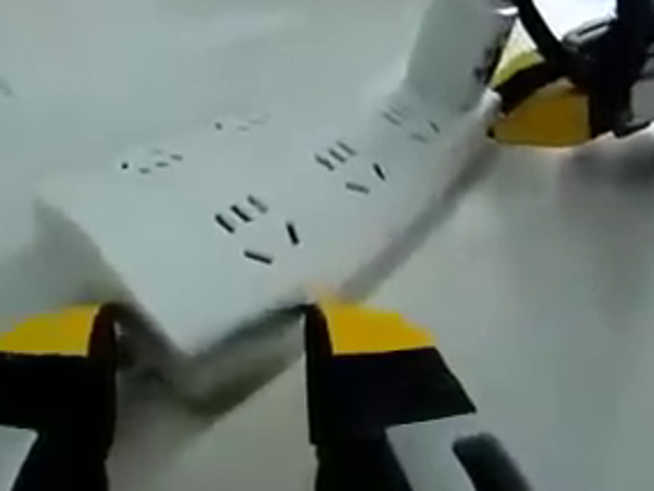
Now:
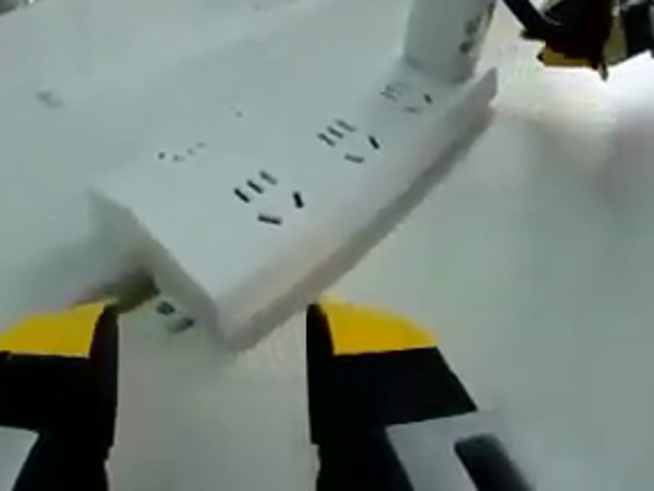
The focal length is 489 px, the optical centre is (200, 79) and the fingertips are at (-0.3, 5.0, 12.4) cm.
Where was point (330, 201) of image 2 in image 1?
[330, 237]
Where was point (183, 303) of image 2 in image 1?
[145, 350]
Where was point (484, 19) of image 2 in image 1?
[500, 44]
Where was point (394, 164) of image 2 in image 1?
[400, 198]
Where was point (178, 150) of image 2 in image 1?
[146, 161]
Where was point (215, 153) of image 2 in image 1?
[191, 168]
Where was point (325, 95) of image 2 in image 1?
[321, 114]
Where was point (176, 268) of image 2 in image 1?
[136, 307]
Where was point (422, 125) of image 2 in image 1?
[429, 155]
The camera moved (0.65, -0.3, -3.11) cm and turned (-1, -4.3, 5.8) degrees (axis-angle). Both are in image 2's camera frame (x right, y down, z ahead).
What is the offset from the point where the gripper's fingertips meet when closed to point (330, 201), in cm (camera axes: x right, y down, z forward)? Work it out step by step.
In image 1: (330, 237)
Lens distortion: small
Without the rotation = (330, 237) rotated by (1, 4.3, -5.8) degrees = (385, 215)
Parallax in x = 385 - 330 = 55 px
Pixels from centre = 385 - 200 = 185 px
Depth = (focal length * move right - pixels from centre * move ahead) / parallax = (489 * 0.65 - 185 * (-3.11)) / 55 = (317.85 - (-575.35)) / 55 = 893.2 / 55 = 16.2 cm
Right of the camera: about 4.5 cm
Down from the camera: about 4.2 cm
From the fingertips = (right, down, depth) - fingertips = (4.5, 4.2, 16.2) - (-0.3, 5.0, 12.4) = (4.8, -0.8, 3.8) cm
Between the fingers? no
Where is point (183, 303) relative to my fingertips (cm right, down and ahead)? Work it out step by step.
In image 1: (145, 350)
Lens distortion: too large to triangulate
Depth: about 15.1 cm
Right of the camera: about -0.6 cm
Down from the camera: about 7.4 cm
From the fingertips = (right, down, depth) - fingertips = (-0.6, 7.4, 15.1) - (-0.3, 5.0, 12.4) = (-0.3, 2.4, 2.7) cm
Between the fingers? no
